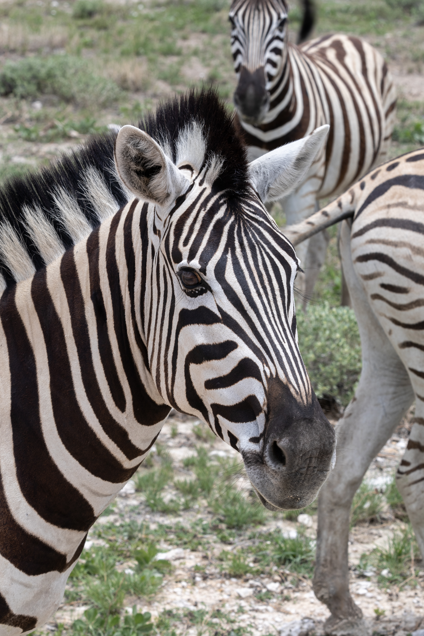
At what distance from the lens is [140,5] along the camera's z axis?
38.7m

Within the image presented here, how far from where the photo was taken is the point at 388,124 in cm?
1504

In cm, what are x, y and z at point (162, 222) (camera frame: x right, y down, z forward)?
(-15, -29, 360)

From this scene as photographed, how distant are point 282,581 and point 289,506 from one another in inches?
142

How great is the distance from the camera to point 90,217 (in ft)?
13.8

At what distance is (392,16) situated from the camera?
39187mm

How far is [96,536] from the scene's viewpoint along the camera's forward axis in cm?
729

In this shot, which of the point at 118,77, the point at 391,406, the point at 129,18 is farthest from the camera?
the point at 129,18

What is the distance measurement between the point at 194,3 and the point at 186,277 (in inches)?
1488

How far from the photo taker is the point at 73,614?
6.20 m

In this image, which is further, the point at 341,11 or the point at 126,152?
the point at 341,11

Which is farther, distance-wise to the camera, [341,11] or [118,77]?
[341,11]

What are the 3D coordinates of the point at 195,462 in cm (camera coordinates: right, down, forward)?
(-12, 105, 848)

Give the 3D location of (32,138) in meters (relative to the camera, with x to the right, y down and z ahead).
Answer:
(-2.77, -2.77, 17.94)

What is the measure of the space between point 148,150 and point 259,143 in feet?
28.3

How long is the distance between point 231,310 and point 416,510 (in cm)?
281

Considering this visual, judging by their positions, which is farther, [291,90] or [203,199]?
[291,90]

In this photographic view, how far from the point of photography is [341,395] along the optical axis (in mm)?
9891

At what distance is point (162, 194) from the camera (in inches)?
138

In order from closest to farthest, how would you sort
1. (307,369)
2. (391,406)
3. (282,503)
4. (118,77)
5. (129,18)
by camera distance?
(282,503)
(391,406)
(307,369)
(118,77)
(129,18)

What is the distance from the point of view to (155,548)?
6.80 metres

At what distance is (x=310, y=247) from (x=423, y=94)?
44.3 feet

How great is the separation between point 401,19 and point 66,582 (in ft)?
122
